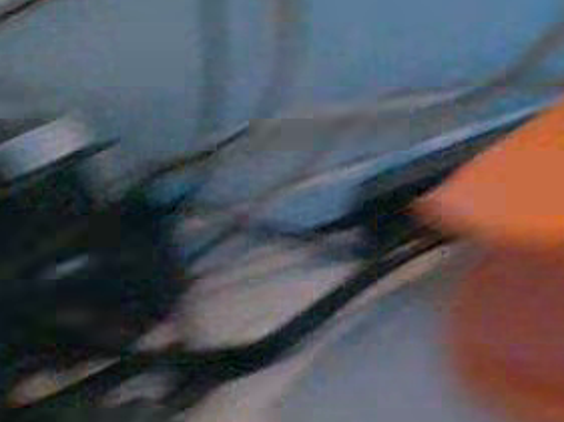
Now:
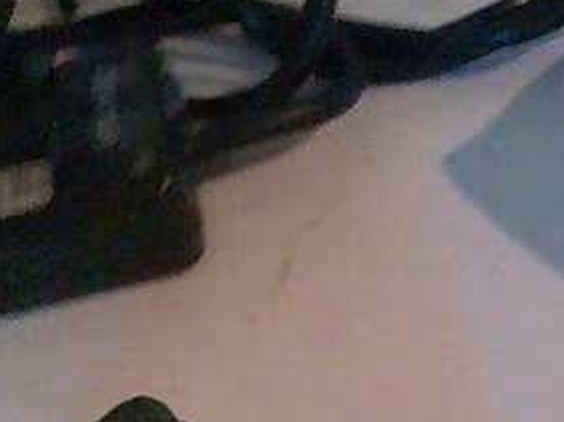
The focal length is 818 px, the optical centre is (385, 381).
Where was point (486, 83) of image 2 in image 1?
[290, 366]
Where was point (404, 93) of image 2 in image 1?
[246, 382]
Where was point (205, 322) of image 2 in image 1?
out of view
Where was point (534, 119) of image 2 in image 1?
[310, 379]
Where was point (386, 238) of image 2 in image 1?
out of view
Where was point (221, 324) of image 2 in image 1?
out of view
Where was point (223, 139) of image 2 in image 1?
out of view
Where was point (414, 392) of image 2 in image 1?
out of view
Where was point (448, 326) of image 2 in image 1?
out of view
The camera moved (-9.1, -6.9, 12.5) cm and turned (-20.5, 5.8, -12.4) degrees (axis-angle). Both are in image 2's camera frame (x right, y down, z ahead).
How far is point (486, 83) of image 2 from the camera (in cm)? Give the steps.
Match in image 1: (290, 366)
Lens distortion: small
Without the rotation = (290, 366) rotated by (20.5, -5.8, 12.4) degrees = (233, 24)
Disparity in x = 233 - 486 = -253 px
Pixels from centre = 233 - 385 = -152 px
Depth = (focal length * move right - pixels from centre * move ahead) / disparity = (818 * (-9.1) - (-152) * 12.5) / (-253) = (-7443.8 - (-1900)) / (-253) = -5543.8 / (-253) = 21.9 cm
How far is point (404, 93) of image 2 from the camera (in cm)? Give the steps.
Match in image 1: (246, 382)
Lens distortion: small
Without the rotation = (246, 382) rotated by (20.5, -5.8, 12.4) degrees = (182, 31)
Disparity in x = 182 - 404 = -222 px
Pixels from centre = 182 - 385 = -203 px
Depth = (focal length * move right - pixels from centre * move ahead) / disparity = (818 * (-9.1) - (-203) * 12.5) / (-222) = (-7443.8 - (-2537.5)) / (-222) = -4906.3 / (-222) = 22.1 cm
